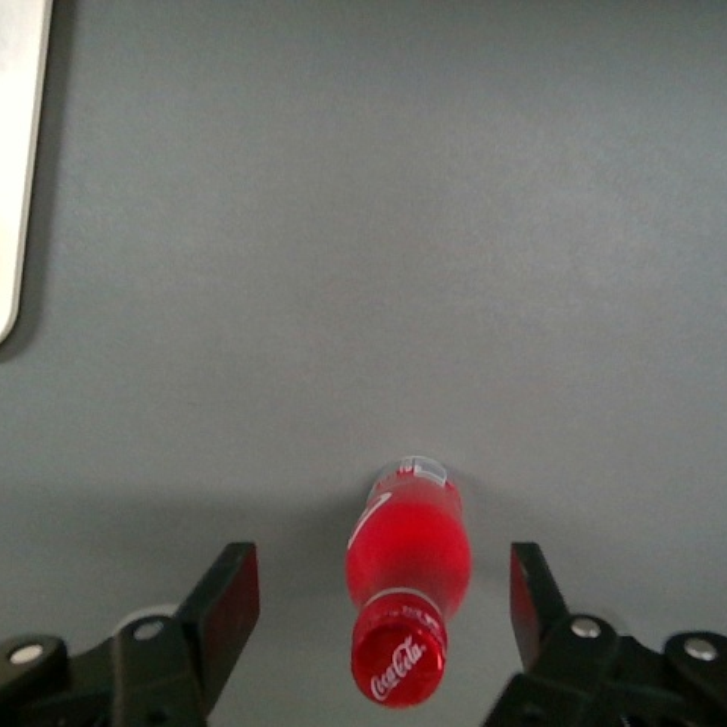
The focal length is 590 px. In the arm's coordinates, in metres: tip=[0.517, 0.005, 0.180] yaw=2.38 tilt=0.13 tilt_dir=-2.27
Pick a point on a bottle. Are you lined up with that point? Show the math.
Bottle: pixel (411, 585)
Spot straight below the gripper: (394, 484)
Gap right in the image ≈ 0.008 m
Gap up in the image ≈ -0.019 m
Image right, in the arm's axes = (cos(yaw), sin(yaw)) = (cos(2.38), sin(2.38)) = (-0.724, 0.690)
Image up, in the arm's axes = (-sin(yaw), cos(yaw)) = (-0.690, -0.724)
Move = gap right × image right + gap up × image up = 0.008 × (-0.724, 0.690) + (-0.019) × (-0.690, -0.724) = (0.007, 0.019) m
Target = tip + move = (0.517, 0.005) + (0.007, 0.019) = (0.524, 0.024) m
Length of the move = √(0.007² + 0.019²) = 0.02025 m
Lined up (within 0.02 m)? 0.02025 ≥ 0.02, so no
